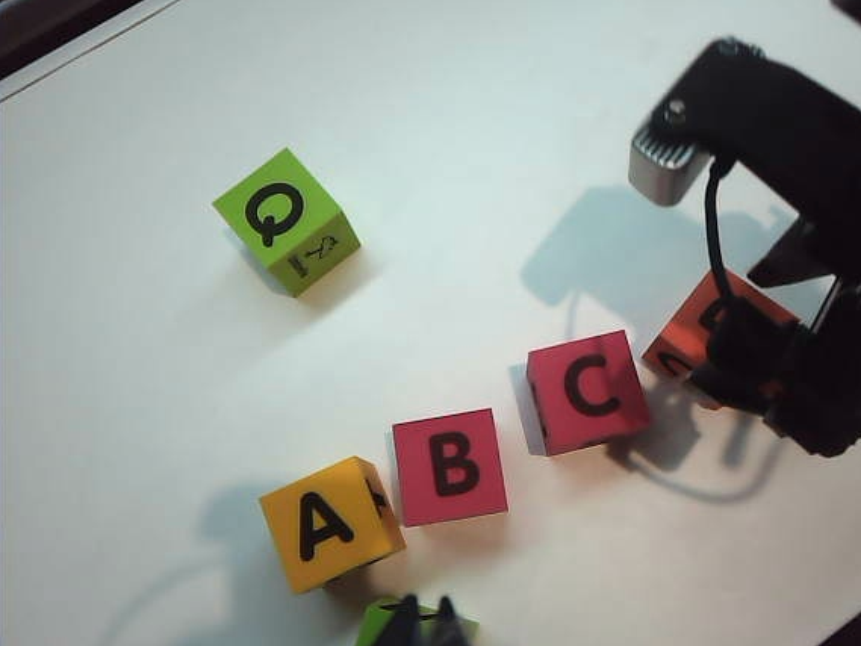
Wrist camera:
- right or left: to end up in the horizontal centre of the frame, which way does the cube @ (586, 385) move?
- left
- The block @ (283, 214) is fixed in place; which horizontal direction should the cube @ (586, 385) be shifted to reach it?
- left
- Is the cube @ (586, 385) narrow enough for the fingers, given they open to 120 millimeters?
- yes
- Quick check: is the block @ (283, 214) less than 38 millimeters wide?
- no
